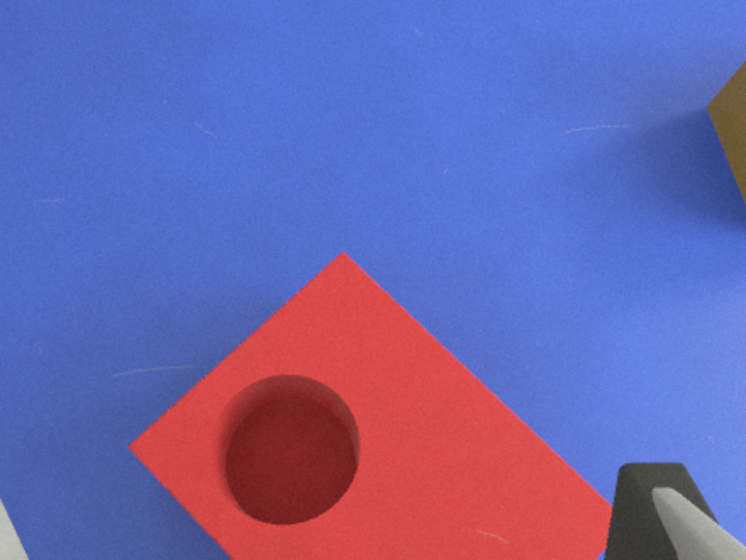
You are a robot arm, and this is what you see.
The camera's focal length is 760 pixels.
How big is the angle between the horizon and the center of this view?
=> 70 deg
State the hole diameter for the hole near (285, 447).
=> 4.0 centimetres
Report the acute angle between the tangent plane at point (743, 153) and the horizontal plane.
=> 90 deg
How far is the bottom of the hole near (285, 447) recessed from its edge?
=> 3.3 centimetres
